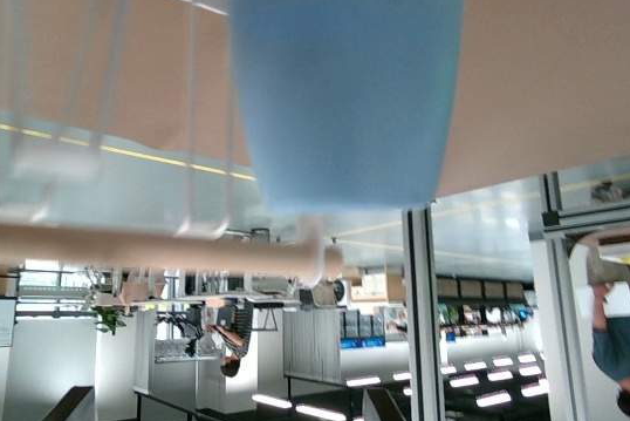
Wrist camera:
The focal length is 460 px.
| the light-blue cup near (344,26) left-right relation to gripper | Right. |
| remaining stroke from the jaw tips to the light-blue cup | 0.7 in. |
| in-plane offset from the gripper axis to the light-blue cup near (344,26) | Right: 1.6 in / up: 5.4 in. |
